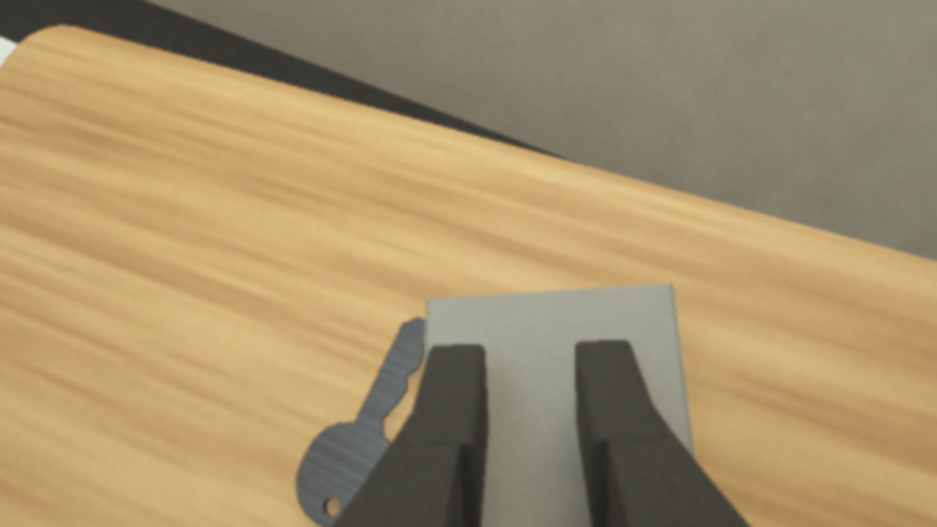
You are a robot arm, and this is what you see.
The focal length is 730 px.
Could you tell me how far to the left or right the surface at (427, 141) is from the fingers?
left 2.7 cm
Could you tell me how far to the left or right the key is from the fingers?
left 3.8 cm
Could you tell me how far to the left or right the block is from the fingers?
right 0.2 cm
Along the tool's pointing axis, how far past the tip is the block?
roughly 0.7 cm
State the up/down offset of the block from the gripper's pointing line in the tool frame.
down 0.8 cm
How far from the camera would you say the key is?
roughly 16.7 cm
